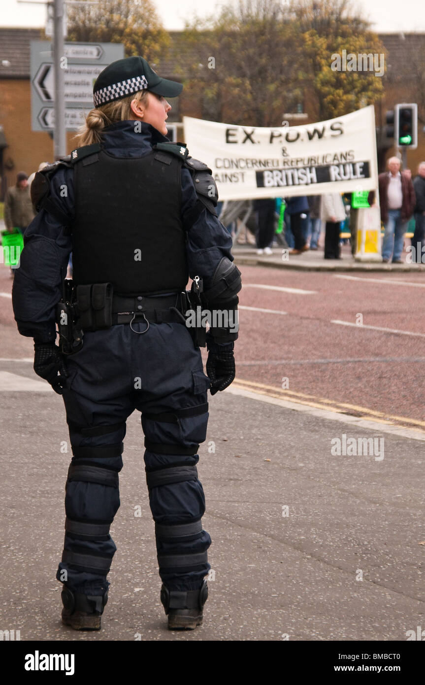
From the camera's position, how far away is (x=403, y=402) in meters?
7.68

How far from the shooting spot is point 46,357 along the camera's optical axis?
3.55 meters

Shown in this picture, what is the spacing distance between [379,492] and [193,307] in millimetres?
2071

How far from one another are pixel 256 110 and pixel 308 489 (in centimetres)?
4133

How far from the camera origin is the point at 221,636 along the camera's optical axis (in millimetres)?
3414

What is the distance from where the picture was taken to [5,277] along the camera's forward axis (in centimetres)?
1792

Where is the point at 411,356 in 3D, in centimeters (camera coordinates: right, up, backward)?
(183, -12, -975)

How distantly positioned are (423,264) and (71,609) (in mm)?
16385

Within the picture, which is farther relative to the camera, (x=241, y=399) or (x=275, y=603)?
(x=241, y=399)

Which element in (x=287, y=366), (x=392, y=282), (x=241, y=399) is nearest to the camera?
(x=241, y=399)

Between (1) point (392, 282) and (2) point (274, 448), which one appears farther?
(1) point (392, 282)

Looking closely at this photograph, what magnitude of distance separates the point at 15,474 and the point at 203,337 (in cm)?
221

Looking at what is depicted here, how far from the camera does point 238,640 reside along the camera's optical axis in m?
3.37

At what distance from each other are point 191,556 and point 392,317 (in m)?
9.24

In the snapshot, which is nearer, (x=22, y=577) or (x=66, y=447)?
(x=22, y=577)

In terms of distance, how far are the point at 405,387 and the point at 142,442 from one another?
9.22 feet

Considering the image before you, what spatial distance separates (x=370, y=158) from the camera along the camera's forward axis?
2012cm

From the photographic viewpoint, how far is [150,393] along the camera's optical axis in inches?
136

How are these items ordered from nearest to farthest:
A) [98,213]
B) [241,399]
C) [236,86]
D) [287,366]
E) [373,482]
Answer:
[98,213], [373,482], [241,399], [287,366], [236,86]

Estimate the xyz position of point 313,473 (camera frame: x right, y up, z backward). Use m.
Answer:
(0.54, -0.69, -5.60)

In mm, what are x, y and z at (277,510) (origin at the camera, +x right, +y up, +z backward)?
(302, -775, -4879)

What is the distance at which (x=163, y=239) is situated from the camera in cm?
350

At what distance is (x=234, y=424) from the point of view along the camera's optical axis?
680cm
